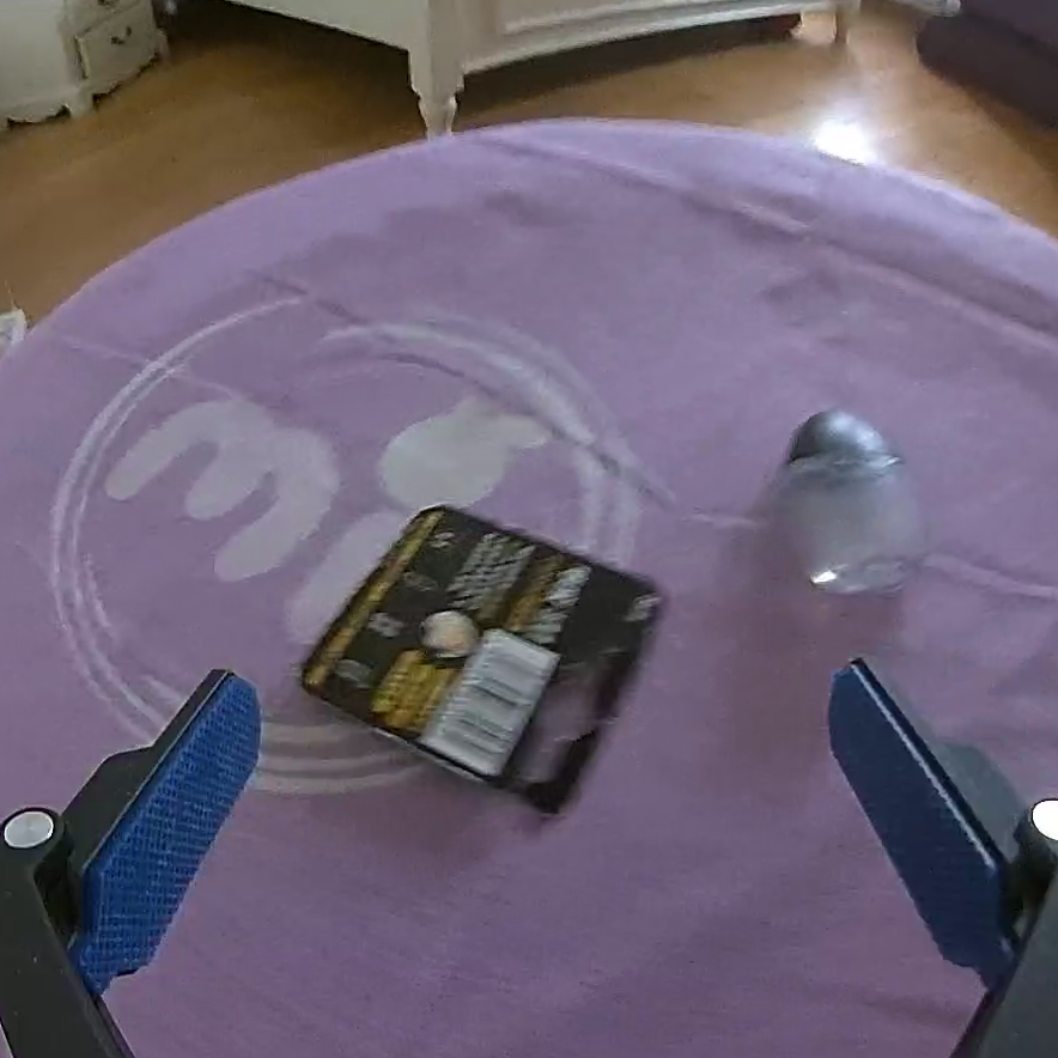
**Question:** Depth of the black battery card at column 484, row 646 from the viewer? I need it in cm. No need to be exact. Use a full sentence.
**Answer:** The range from the camera to the black battery card at column 484, row 646 is 16cm.

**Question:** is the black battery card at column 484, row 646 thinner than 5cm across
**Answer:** No

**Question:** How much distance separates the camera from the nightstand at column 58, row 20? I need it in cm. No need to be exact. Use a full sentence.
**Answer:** In camera coordinates, the nightstand at column 58, row 20 has a depth of 158cm.

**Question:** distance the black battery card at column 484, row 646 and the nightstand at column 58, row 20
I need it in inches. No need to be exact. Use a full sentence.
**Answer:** Taking depth into account, the black battery card at column 484, row 646 and the nightstand at column 58, row 20 are 98in apart.

